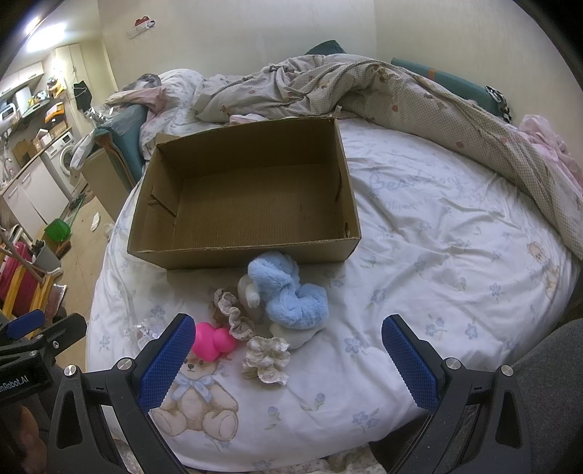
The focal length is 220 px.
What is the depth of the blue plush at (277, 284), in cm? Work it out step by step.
True size ~ 9.4 cm
Edge pixels: (251, 260), (319, 325)
Apparent size = sqrt((319 - 251)**2 + (325 - 260)**2) = 94 px
Distance = focal length * true size / apparent size = 220 * 9.4 / 94 = 22.0 cm
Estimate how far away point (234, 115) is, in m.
0.677
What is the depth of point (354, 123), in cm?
64.6
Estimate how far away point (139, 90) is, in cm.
52.3
